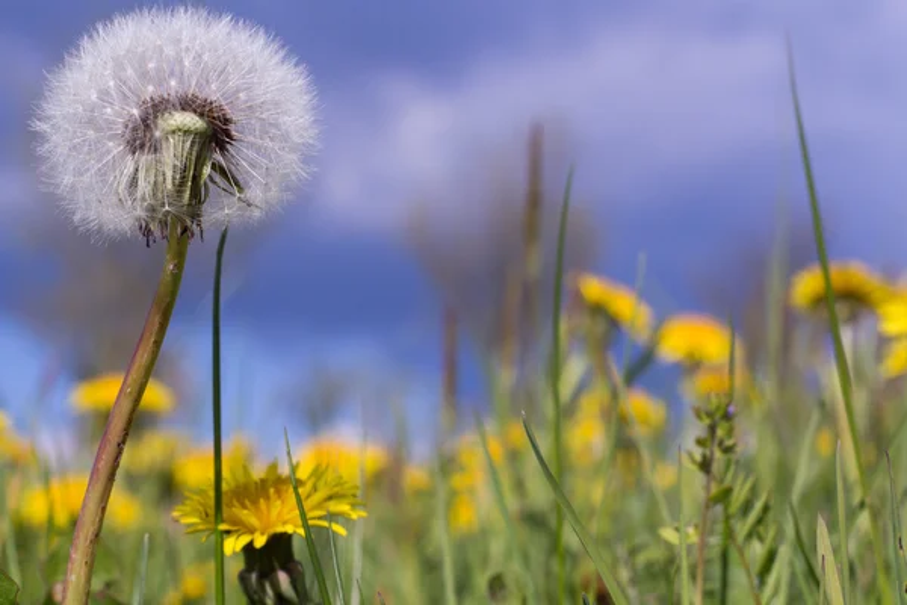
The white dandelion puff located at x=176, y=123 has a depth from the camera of 23.3 centimetres.
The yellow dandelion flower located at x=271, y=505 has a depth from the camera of 26.4 centimetres.
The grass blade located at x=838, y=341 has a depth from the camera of 25.6 centimetres.
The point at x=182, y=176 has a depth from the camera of 23.2 centimetres.
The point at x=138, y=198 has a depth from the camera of 23.7 centimetres.
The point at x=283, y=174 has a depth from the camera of 25.7 centimetres.
